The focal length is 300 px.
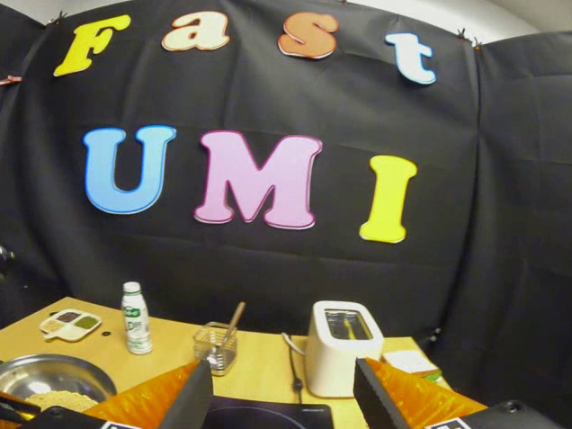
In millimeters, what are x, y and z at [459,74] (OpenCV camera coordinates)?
(718, -684, 918)

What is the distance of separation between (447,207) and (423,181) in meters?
0.148

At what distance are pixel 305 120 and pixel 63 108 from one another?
86.7 centimetres

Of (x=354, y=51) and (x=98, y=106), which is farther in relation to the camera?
(x=354, y=51)

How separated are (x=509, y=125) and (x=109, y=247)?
1.522 m

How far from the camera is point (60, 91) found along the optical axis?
72.6cm

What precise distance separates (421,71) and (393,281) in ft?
3.000

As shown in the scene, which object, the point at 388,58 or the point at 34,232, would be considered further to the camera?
the point at 388,58

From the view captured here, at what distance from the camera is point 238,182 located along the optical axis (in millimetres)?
884

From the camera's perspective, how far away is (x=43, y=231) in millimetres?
738

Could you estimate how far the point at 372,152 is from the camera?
2.973ft

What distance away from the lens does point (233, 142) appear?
0.877 m

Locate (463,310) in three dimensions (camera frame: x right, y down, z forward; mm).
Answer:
(670, 394, 879)

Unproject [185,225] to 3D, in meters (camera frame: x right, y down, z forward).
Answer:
(-0.318, 0.036, 0.880)

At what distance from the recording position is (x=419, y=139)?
0.914m

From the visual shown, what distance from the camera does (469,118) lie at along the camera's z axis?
0.927m

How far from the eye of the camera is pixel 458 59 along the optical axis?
91.7 cm

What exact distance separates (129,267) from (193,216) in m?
0.306

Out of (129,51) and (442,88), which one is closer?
(129,51)

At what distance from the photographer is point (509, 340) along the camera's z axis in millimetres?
646

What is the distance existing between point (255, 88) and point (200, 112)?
203mm
